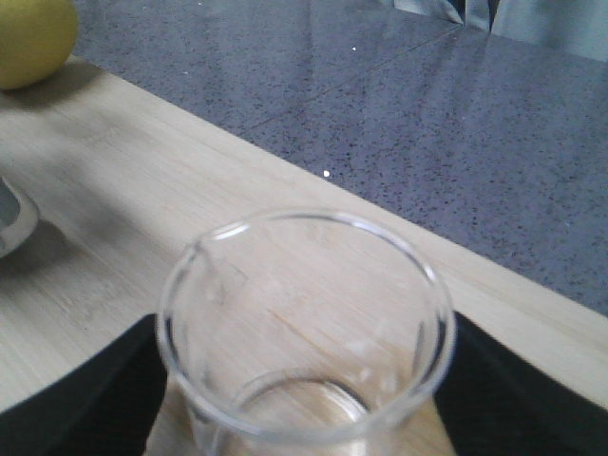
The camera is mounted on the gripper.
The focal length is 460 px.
For the tool tip to get to the lemon, move it 5.5 inches left, 3.0 inches up and 6.7 inches forward.
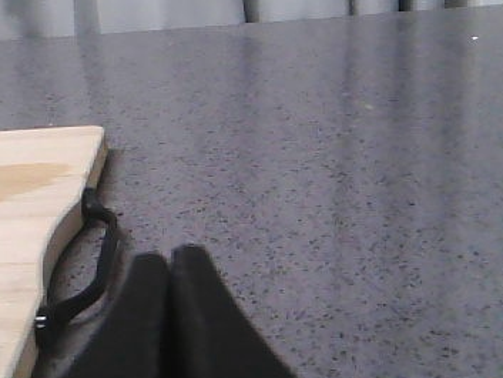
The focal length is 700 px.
For the tool tip to get to the black handle, move it 1.8 inches left, 3.8 inches down and 4.9 inches forward.
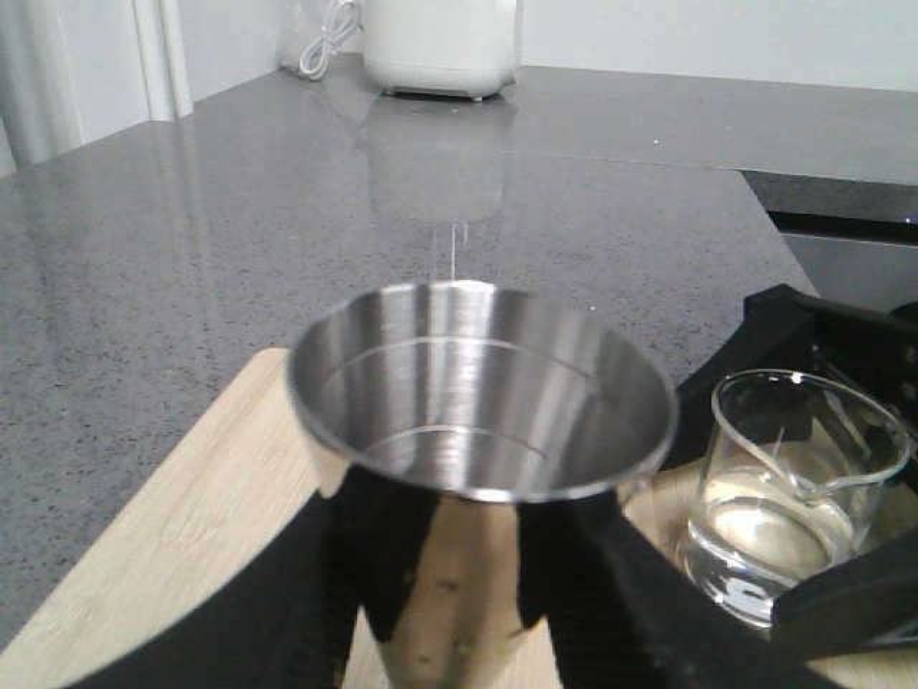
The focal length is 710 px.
For the tool tip to get to the jigger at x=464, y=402, move it 0.0 inches right, 0.7 inches up and 0.2 inches forward.
